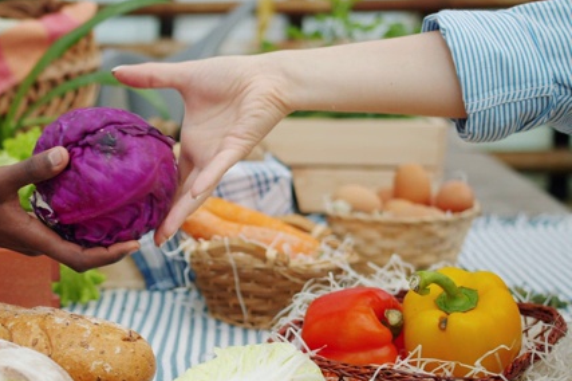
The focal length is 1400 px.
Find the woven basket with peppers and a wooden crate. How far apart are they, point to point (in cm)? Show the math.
Woven basket with peppers: pixel (422, 348), depth ≈ 127.1 cm
Wooden crate: pixel (352, 152), depth ≈ 213.7 cm
Offset across the image ≈ 23.4 cm
Depth offset = 213.7 - 127.1 = 86.6 cm
Straight-line distance = √(offset across the image² + depth offset²) = √(23.4² + 86.6²) = 89.7 cm
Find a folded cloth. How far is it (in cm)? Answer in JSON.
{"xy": [7, 42], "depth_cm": 195.8}
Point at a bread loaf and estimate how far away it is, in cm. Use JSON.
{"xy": [43, 333], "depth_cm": 123.3}
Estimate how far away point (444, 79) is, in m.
1.30
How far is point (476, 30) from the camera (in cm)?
127.9
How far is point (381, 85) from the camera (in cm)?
132.2
